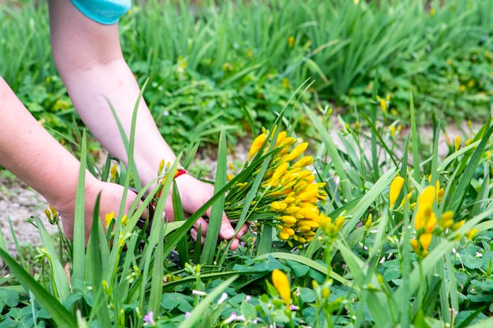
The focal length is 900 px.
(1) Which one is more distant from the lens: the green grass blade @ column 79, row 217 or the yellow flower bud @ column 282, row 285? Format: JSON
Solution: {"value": "green grass blade"}
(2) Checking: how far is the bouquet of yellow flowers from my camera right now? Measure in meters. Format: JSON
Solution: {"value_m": 1.36}
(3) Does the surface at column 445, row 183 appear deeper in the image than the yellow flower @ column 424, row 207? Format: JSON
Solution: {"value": true}
